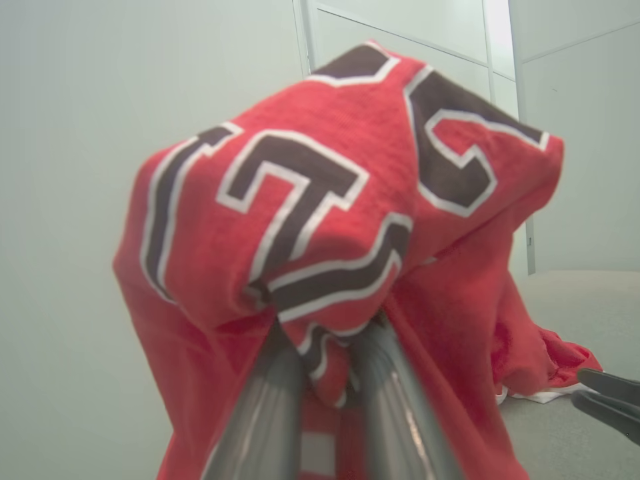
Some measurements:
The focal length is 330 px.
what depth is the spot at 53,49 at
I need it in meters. It's about 0.467 m away.
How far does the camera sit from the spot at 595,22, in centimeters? Roughly 91.0 cm from the viewpoint.
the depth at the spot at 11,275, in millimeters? Approximately 458 mm.
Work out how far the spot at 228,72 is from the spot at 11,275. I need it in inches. Around 19.2 in, point to point.
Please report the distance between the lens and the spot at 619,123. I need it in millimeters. About 934 mm.
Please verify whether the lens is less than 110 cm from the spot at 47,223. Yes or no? Yes.
